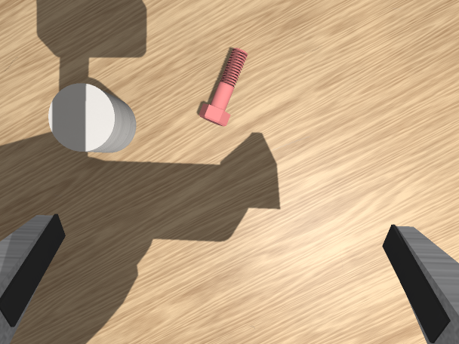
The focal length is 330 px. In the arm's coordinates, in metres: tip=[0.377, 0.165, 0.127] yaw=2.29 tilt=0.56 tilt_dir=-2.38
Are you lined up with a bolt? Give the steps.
Bolt: at (224, 90)
Where the gripper would land: (228, 189)
Error right in the image ≈ -0.005 m
Error up in the image ≈ 0.071 m
Image right, in the arm's axes = (cos(yaw), sin(yaw)) = (cos(2.29), sin(2.29)) = (-0.659, 0.752)
Image up, in the arm's axes = (-sin(yaw), cos(yaw)) = (-0.752, -0.659)
Move = error right × image right + error up × image up = -0.005 × (-0.659, 0.752) + 0.071 × (-0.752, -0.659) = (-0.050, -0.051) m
Target = tip + move = (0.377, 0.165) + (-0.050, -0.051) = (0.327, 0.114) m
Length of the move = √((-0.050)² + (-0.051)²) = 0.071 m
Lined up (within 0.02 m)? 0.071 ≥ 0.02, so no
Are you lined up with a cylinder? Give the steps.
Cylinder: at (90, 120)
Where the gripper would land: (228, 189)
Error right in the image ≈ -0.087 m
Error up in the image ≈ 0.045 m
Image right, in the arm's axes = (cos(yaw), sin(yaw)) = (cos(2.29), sin(2.29)) = (-0.659, 0.752)
Image up, in the arm's axes = (-sin(yaw), cos(yaw)) = (-0.752, -0.659)
Move = error right × image right + error up × image up = -0.087 × (-0.659, 0.752) + 0.045 × (-0.752, -0.659) = (0.023, -0.095) m
Target = tip + move = (0.377, 0.165) + (0.023, -0.095) = (0.400, 0.070) m
Length of the move = √(0.023² + (-0.095)²) = 0.098 m
Lined up (within 0.02 m)? 0.098 ≥ 0.02, so no
